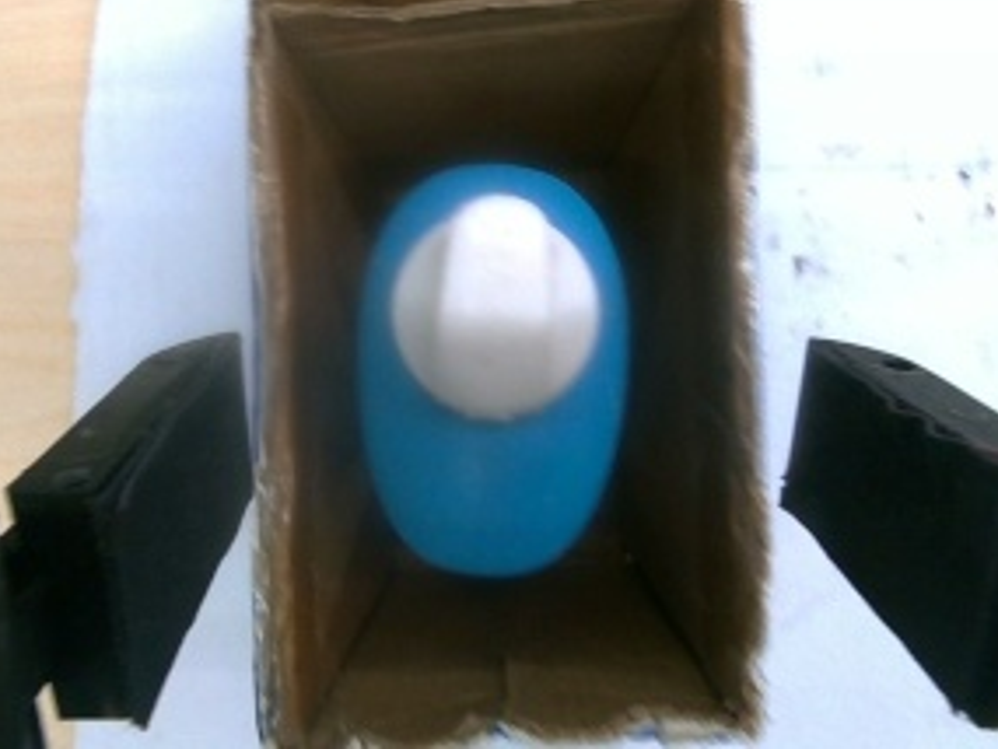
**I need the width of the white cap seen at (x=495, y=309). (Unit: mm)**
32 mm.

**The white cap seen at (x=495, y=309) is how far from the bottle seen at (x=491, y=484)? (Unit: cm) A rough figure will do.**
4 cm.

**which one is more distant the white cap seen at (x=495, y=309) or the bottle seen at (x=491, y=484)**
The bottle.

